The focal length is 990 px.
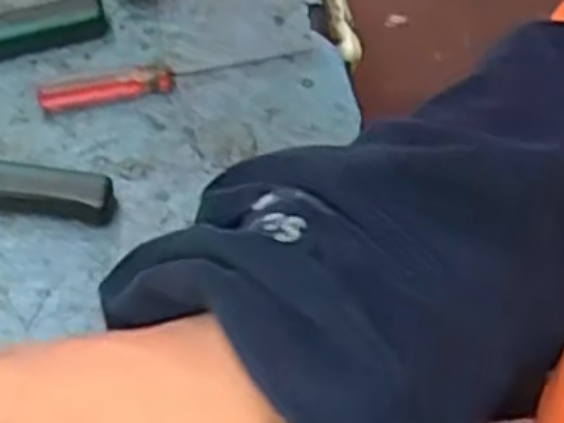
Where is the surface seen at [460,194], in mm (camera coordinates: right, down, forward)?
(51, -5, 288)

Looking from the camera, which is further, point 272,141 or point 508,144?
point 272,141

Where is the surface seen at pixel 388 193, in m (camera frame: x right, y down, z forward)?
(0.031, -0.005, 0.288)

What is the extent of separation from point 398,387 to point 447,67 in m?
1.407

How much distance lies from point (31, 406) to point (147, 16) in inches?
9.89

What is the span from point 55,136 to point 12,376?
0.185 meters

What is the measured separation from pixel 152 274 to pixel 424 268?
0.074 m

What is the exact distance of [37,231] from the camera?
384 mm

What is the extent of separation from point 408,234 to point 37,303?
0.516 ft

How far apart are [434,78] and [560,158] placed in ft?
4.326

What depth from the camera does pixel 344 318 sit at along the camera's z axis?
247 mm

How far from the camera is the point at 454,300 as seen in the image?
271mm

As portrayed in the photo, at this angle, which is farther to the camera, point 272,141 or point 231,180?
point 272,141

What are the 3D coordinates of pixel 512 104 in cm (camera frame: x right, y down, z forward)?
(7.3, -3.4, 32.2)

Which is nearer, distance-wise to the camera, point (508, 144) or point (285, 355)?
point (285, 355)

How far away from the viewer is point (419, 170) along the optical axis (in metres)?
0.292

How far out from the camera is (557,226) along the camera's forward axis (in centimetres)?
29.0

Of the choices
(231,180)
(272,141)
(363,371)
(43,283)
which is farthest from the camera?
(272,141)

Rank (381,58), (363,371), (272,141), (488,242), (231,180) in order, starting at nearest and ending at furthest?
(363,371)
(488,242)
(231,180)
(272,141)
(381,58)

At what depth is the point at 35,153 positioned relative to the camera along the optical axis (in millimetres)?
402

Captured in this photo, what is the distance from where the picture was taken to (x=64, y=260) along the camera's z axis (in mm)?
378

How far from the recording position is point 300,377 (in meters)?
0.242

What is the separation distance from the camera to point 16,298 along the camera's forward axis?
14.46 inches
